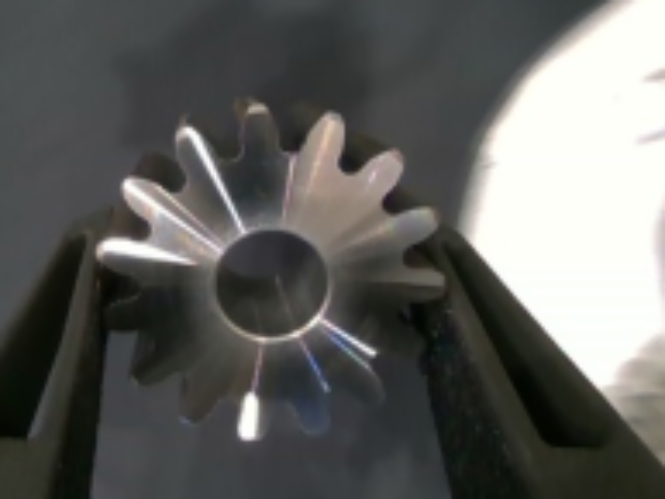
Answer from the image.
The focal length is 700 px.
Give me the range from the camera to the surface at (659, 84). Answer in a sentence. Its depth is about 0.184 m.
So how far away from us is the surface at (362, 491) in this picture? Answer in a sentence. It's about 0.208 m away.
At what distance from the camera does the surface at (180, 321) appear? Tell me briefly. Roughly 0.100 m from the viewpoint.
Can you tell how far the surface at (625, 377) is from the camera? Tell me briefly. Around 0.203 m.
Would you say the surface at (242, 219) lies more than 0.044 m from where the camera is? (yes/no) yes
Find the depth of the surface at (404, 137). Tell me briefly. Approximately 0.182 m.
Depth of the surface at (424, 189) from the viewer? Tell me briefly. Estimated at 0.186 m.
